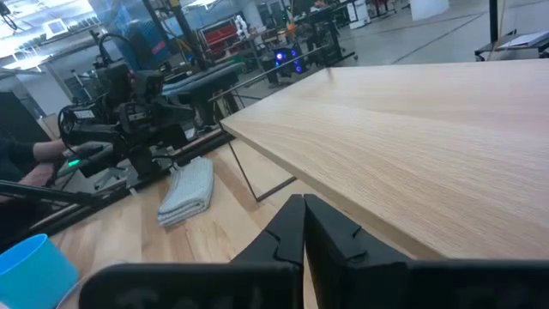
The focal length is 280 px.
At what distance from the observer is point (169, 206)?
1.649 ft

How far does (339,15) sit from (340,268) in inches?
235.41

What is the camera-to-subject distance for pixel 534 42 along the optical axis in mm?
2429

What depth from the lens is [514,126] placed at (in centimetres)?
14.8

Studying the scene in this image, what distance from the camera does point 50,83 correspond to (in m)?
4.31

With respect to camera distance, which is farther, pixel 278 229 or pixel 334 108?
pixel 334 108

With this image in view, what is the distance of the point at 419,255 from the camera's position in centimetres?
10.7

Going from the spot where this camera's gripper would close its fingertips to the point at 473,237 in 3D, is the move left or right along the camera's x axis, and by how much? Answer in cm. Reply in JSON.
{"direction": "right", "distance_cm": 6.1}

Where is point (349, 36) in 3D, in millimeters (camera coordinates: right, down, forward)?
(1439, -2324, 5402)

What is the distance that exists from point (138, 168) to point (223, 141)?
0.751 feet

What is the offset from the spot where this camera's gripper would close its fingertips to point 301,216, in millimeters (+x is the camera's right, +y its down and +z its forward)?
(-3, 0, -26)

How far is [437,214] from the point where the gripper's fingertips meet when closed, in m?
0.06

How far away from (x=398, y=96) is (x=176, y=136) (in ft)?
3.19

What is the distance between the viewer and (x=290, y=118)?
0.30 metres

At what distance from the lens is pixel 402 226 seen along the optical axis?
117 mm

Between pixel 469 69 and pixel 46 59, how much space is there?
5.52 metres

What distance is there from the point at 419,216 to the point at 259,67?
5.31 m

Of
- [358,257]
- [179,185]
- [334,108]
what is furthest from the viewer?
[179,185]

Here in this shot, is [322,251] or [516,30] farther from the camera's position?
[516,30]

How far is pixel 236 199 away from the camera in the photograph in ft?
1.61

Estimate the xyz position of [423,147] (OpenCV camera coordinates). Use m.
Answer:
(0.086, -0.005, 0.162)

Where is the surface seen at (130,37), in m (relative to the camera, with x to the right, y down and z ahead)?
(-0.568, -0.466, 1.087)

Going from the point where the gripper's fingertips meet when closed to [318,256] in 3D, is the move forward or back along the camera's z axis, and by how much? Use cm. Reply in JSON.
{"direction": "back", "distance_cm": 2.8}

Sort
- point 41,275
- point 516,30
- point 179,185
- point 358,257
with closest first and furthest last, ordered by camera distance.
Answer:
point 358,257
point 41,275
point 179,185
point 516,30

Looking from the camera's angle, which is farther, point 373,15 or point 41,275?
point 373,15

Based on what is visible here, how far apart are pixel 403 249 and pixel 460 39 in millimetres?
4459

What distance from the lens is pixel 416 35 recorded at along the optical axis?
4.34 meters
